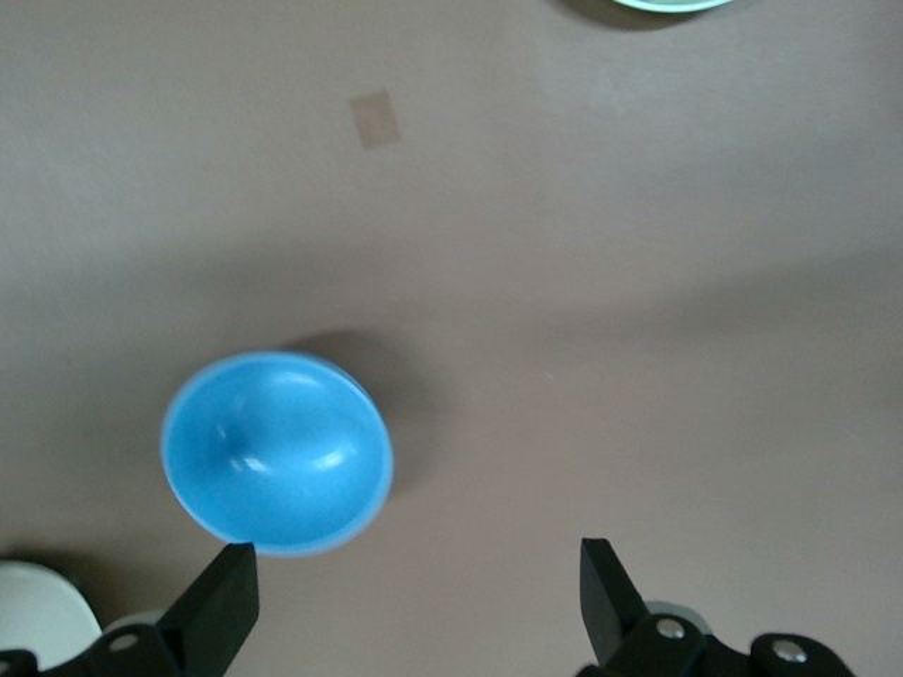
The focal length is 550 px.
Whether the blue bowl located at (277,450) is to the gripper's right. No.
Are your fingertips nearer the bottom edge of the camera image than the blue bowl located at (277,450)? Yes.
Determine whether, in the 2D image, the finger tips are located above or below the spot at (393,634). Above.
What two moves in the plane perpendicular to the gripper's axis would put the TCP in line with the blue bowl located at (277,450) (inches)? 4.4 in to the left, 1.1 in down.
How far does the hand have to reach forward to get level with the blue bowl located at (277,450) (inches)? ~8.0 in.
